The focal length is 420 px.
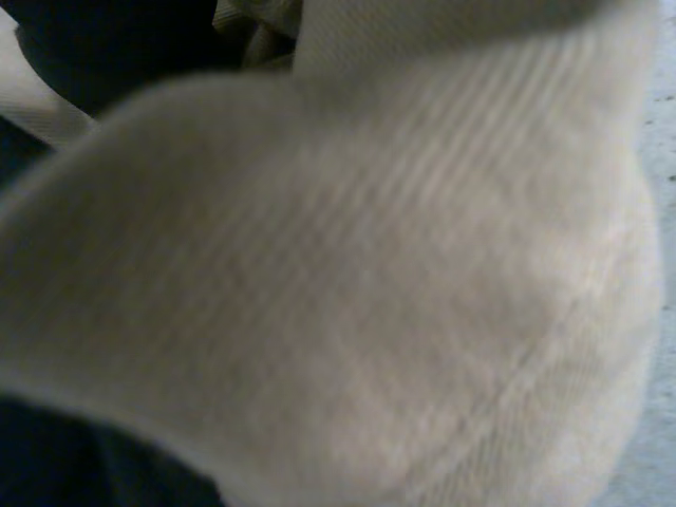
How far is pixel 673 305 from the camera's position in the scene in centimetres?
41.1

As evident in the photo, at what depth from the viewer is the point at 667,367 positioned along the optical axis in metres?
0.401

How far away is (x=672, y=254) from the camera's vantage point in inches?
16.59

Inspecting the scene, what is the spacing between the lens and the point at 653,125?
1.490 feet

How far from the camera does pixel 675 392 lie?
1.297 feet

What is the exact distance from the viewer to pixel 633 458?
39.2 centimetres

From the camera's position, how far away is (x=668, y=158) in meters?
0.443

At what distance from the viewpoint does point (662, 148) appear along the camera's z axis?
44.7cm
